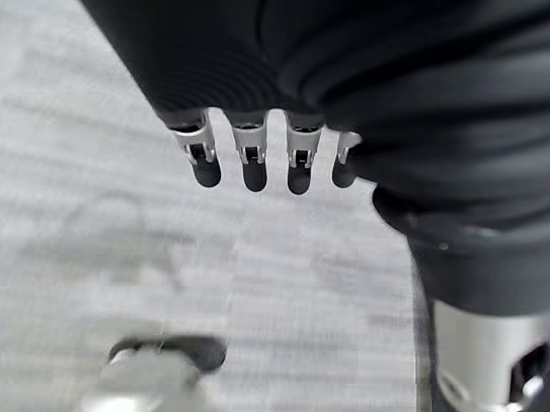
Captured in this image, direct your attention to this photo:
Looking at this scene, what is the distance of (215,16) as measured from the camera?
2.40 inches

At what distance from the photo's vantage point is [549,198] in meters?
0.04

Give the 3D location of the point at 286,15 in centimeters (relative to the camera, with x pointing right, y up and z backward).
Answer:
(0.2, 3.2, -5.6)

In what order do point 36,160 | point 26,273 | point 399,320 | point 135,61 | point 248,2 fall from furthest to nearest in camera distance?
point 399,320, point 36,160, point 26,273, point 135,61, point 248,2

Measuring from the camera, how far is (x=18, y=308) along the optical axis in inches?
20.89

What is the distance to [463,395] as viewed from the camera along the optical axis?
6.2cm

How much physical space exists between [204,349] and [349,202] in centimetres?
43.7

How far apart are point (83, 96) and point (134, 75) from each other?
26.18 inches

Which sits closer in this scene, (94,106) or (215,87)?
(215,87)

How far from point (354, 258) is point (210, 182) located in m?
0.57

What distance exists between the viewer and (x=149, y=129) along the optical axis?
2.154 ft

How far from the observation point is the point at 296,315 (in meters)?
0.63

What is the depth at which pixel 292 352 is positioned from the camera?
24.12 inches

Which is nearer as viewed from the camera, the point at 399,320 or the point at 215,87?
the point at 215,87

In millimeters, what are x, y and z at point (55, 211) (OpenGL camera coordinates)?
(-378, -10, -580)

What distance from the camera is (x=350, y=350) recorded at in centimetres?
64.4

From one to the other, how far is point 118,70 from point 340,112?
731 millimetres

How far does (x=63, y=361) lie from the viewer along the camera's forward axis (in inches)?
20.66

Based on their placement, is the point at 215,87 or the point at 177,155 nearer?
the point at 215,87

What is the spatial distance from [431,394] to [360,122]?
31.70 inches

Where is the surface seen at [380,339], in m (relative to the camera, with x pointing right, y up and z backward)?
(0.232, -0.296, -0.667)

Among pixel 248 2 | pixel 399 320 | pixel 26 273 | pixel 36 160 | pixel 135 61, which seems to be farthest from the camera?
pixel 399 320

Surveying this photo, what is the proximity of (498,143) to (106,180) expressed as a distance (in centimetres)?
66.2
